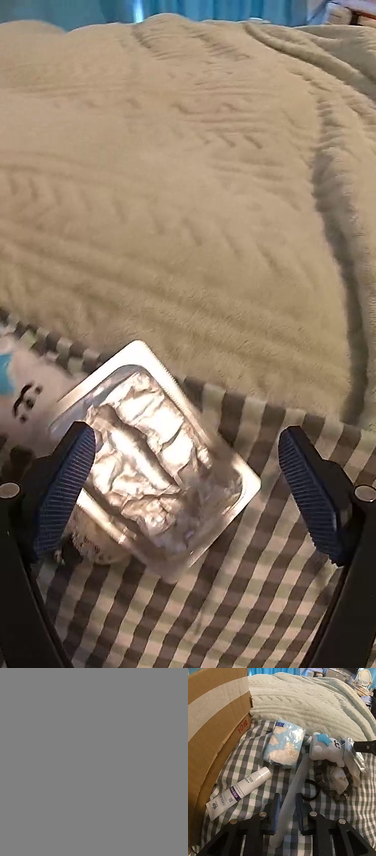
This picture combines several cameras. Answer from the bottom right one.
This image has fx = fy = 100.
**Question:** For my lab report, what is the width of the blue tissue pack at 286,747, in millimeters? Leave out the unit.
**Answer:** 51

